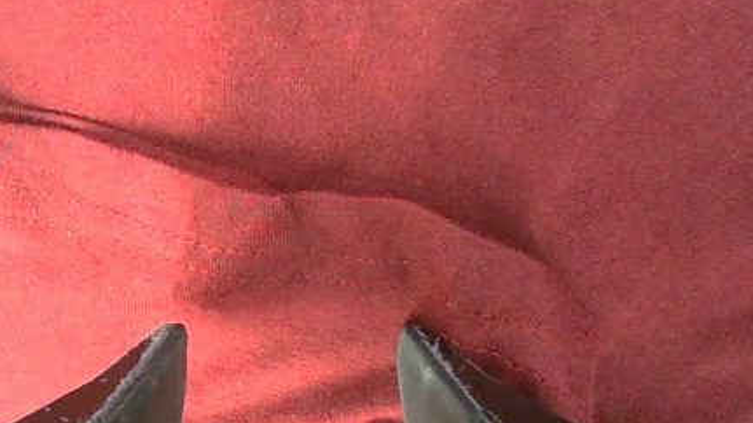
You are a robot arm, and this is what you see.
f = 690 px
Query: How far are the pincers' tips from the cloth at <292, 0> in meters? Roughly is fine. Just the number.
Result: 0.07
